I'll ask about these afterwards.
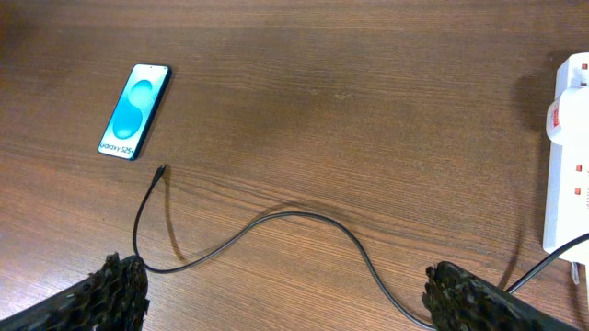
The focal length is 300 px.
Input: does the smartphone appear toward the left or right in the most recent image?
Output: left
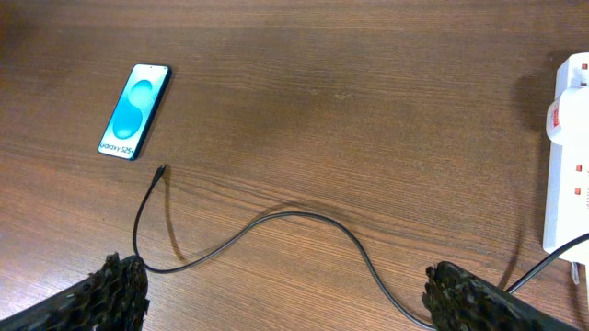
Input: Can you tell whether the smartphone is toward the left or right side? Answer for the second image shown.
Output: left
